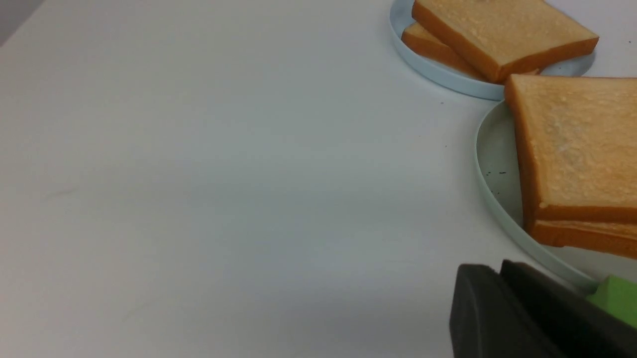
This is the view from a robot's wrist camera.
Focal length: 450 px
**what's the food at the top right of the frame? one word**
Bread

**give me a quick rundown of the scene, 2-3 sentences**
A pale, mostly empty tabletop with two plates of toasted-looking bread slices stacked on the right side. A black gripper finger comes in at the bottom right, next to a green object that's cut off by the edge of the frame.

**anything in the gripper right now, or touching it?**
There's a green object right by the black gripper finger, but this view doesn't show whether it's actually gripped.

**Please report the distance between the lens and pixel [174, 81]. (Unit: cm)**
35.7cm

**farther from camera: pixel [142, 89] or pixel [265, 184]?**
pixel [142, 89]

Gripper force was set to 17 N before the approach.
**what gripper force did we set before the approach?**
The gripper force was set to 17 N.

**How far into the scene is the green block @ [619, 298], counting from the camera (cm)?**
21.1cm

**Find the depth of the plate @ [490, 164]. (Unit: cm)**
31.0cm

